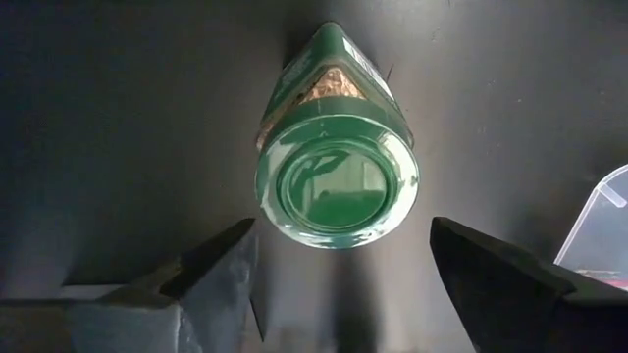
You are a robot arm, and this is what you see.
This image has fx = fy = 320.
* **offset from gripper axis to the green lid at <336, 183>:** left 0.006 metres, then up 0.023 metres
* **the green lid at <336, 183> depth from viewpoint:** 0.087 metres
